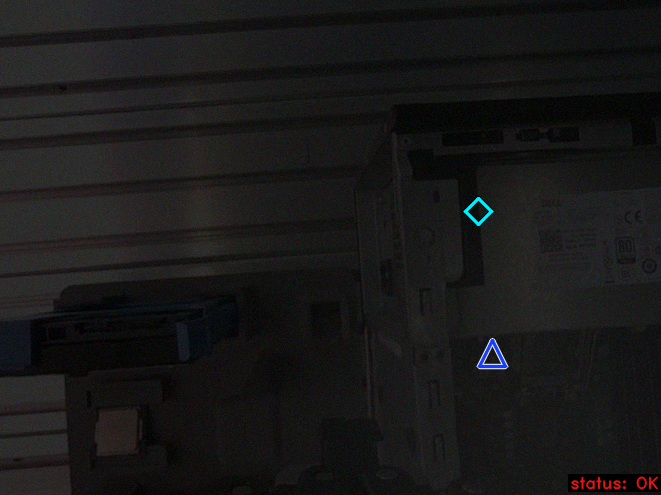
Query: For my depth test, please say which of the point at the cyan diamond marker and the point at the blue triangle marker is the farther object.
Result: point at the blue triangle marker
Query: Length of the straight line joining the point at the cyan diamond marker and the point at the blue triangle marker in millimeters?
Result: 182
